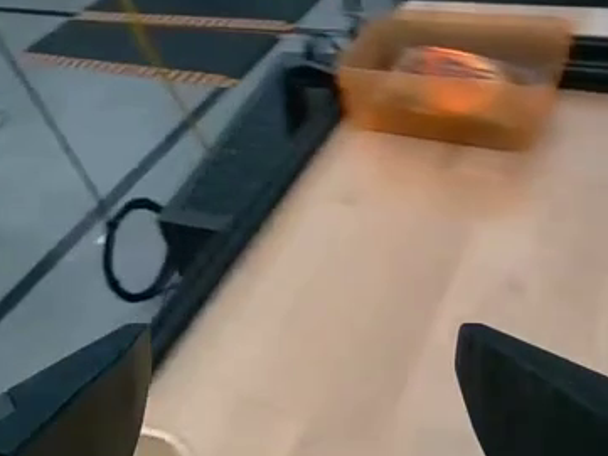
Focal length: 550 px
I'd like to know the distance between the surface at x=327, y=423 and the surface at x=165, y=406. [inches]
Close to 4.2 in.
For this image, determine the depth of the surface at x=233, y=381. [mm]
Maybe 357 mm.
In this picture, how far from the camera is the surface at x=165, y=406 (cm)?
About 34.6 cm.
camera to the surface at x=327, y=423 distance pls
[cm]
Estimated at 33.0 cm.
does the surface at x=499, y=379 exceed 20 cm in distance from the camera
no
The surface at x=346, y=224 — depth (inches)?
18.0 in.
